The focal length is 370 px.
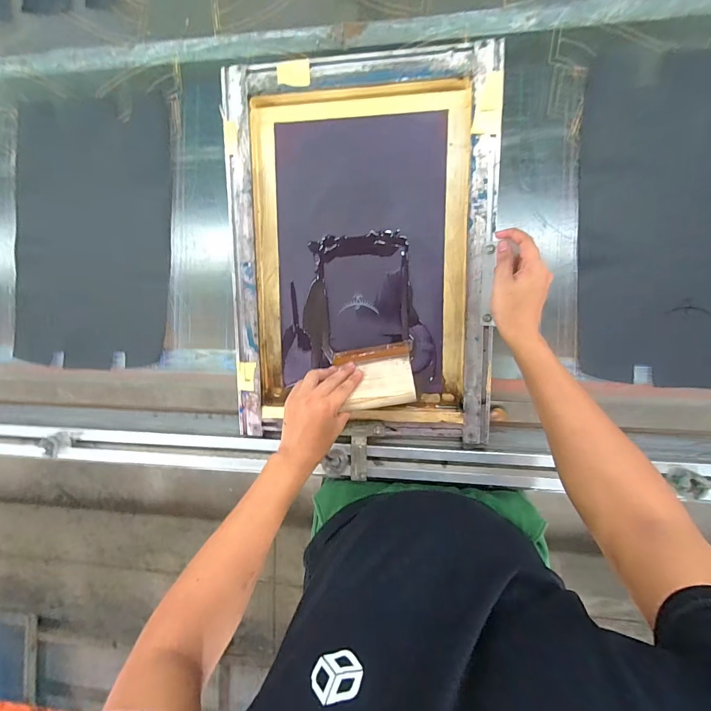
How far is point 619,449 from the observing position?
0.36 meters

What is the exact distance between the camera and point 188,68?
62.8 cm

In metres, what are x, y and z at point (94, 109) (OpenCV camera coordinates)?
(-0.448, -0.423, 0.640)

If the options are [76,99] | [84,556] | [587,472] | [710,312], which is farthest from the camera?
[84,556]

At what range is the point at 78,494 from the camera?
1511 mm

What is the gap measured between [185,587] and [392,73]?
0.67 m

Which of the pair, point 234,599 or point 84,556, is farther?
point 84,556

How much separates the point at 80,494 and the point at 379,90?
5.875 ft

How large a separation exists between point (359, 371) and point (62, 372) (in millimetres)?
576

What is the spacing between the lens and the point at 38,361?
2.262 ft

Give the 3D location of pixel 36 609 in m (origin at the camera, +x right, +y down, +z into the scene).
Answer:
(-1.249, 0.994, 1.455)

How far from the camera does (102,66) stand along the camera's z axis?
641mm

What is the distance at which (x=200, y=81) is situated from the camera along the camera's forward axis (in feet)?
2.05

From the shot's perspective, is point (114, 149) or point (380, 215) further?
point (114, 149)

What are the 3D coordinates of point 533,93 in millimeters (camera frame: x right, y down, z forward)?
(269, -397, 562)

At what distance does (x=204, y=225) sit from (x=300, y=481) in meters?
0.46

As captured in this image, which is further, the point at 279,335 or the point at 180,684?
the point at 279,335

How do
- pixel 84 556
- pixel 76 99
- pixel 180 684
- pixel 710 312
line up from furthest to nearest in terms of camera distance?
pixel 84 556, pixel 76 99, pixel 710 312, pixel 180 684

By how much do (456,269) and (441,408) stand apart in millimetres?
214

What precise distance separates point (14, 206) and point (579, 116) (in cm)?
96.4

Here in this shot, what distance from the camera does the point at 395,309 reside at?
580 mm

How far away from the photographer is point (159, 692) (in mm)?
313

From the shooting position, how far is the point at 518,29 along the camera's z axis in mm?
568
